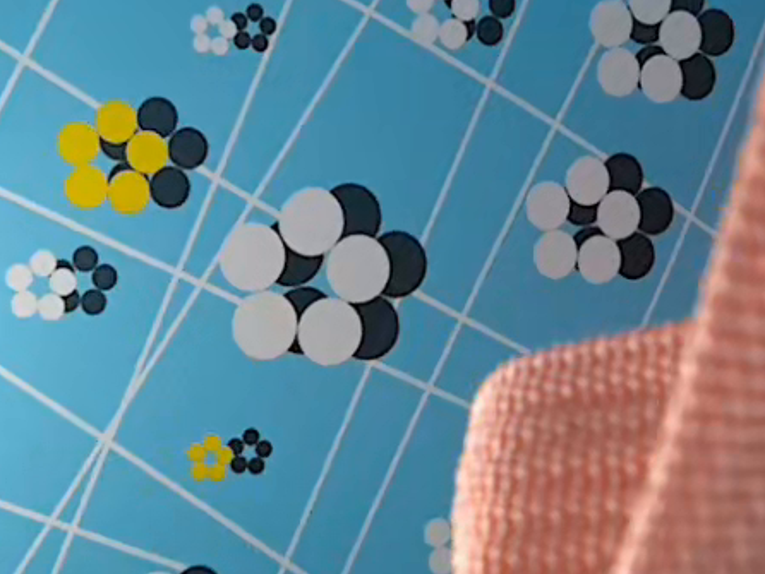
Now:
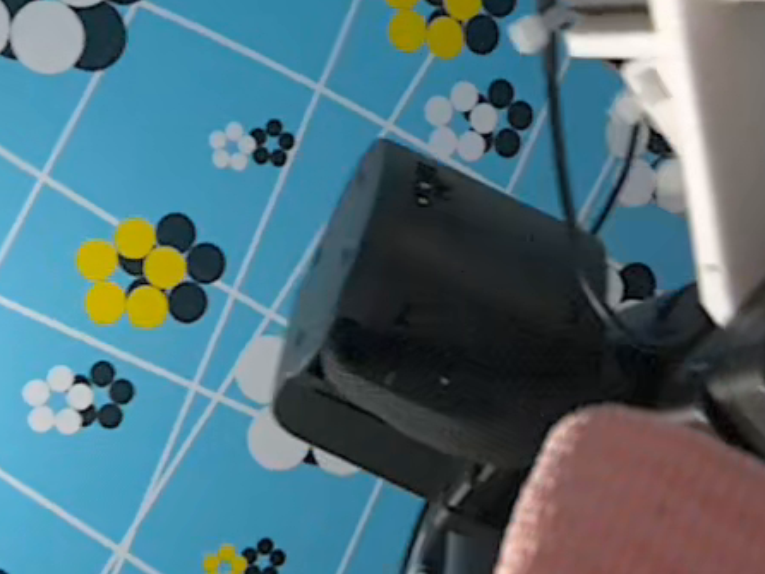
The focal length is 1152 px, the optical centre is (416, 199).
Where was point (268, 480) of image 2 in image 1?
[253, 369]
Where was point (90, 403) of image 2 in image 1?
[73, 288]
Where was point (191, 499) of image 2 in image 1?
[175, 388]
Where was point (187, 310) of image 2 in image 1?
[170, 196]
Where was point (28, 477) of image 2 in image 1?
[12, 363]
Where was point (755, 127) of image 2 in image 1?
moved
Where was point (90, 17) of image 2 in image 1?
out of view
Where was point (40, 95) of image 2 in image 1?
out of view
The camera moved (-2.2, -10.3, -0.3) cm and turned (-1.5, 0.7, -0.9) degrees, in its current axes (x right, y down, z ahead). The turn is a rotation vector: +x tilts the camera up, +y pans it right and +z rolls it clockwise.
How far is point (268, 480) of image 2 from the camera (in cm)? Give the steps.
In image 1: (253, 369)
Lens distortion: small, but non-square pixels can throw off triangulation
Depth by eye ≈ 86.3 cm
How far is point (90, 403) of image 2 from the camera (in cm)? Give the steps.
In image 1: (73, 288)
Lens distortion: small, but non-square pixels can throw off triangulation
Depth by eye ≈ 82.8 cm
